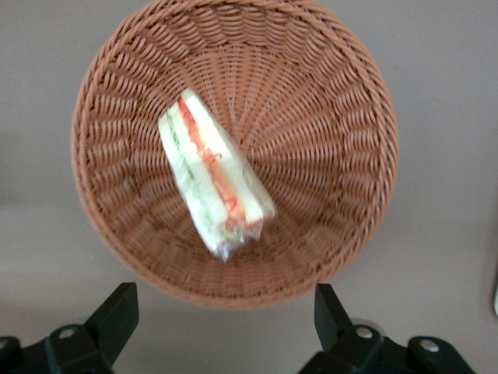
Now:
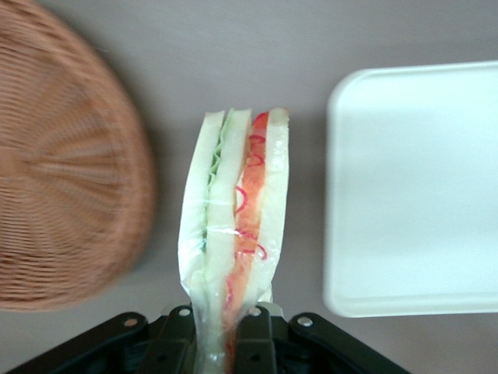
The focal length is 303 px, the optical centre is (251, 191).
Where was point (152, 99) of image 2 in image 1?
hidden
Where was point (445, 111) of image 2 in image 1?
out of view
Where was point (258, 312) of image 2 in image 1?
on the gripper
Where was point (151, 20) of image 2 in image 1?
[388, 45]
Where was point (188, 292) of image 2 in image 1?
moved
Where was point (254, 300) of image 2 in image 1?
moved
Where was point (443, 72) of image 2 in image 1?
out of view
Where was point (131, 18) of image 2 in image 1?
[371, 42]
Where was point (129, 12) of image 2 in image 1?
[371, 38]
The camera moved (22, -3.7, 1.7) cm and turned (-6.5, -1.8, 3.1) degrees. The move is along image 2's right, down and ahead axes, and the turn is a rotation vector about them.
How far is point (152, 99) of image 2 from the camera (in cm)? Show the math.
In image 1: hidden, so can't triangulate
Estimated depth ≈ 27.7 cm
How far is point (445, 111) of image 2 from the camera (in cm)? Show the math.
In image 1: out of view, so can't triangulate
Estimated depth ≈ 27.4 cm
